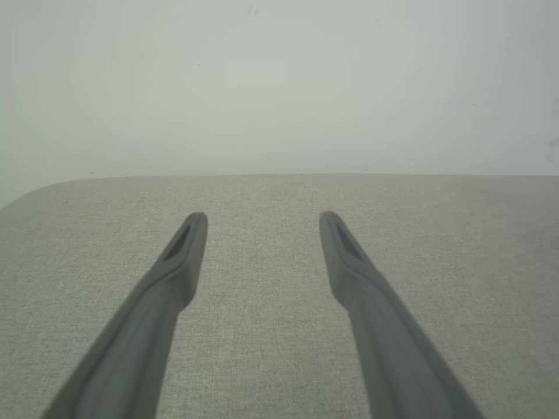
Q: Pixel x=546, y=168 and pixel x=12, y=115: distance? Give it in mm.
A: 1278 millimeters
Q: Pixel x=263, y=256 and pixel x=455, y=80: distance? Give it in mm.
A: 587 millimeters
Q: Pixel x=355, y=135 and pixel x=374, y=233: distance? Give it in mm.
A: 368 millimeters
Q: Of the two, pixel x=455, y=80 and pixel x=374, y=233, which one is farther back?
A: Pixel x=455, y=80
Q: Does pixel x=263, y=256 sit beyond the 600 millimeters mark from the camera? (yes/no)
A: No
Q: Is pixel x=546, y=168 located more distant from the camera compared to pixel x=20, y=357? (yes/no)
A: Yes
Q: Give me the depth of pixel x=355, y=135. Give it in mm.
A: 648 millimeters
Q: What's the camera's distance to pixel x=12, y=115? Give it in mm.
A: 579 millimeters
